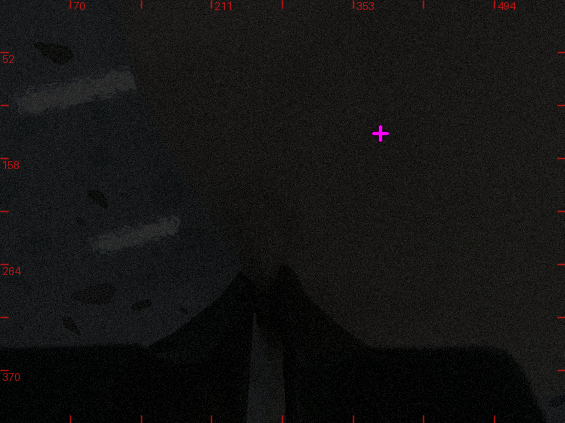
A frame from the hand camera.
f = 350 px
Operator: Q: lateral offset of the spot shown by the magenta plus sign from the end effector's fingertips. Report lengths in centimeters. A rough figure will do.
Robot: 5 cm right
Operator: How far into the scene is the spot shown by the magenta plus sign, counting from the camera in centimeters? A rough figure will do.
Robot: 14 cm
